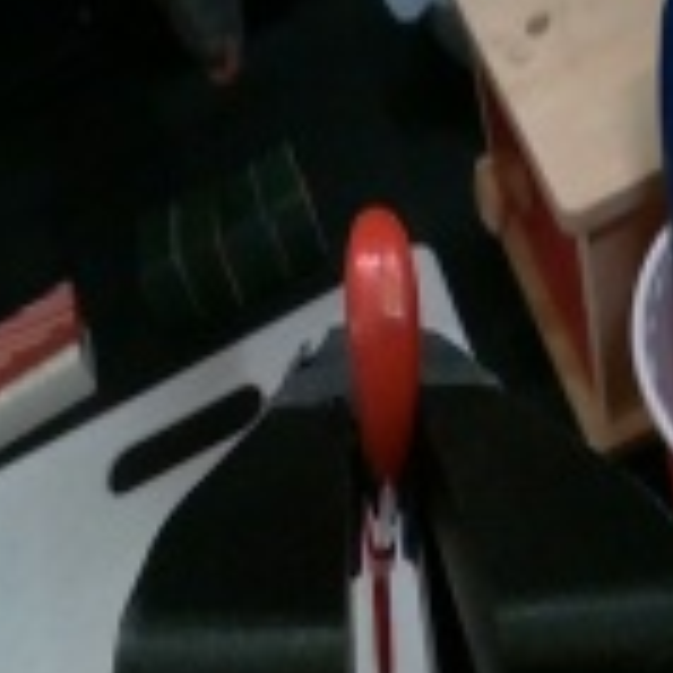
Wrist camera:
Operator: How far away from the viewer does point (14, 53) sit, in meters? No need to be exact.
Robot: About 0.69 m.
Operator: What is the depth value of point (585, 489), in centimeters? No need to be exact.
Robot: About 9 cm.
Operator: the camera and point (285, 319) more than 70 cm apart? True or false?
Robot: False.
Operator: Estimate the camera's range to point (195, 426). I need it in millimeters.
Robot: About 454 mm.
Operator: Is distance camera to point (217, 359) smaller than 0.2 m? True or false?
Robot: False.
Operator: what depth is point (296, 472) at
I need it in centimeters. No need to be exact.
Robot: About 10 cm.
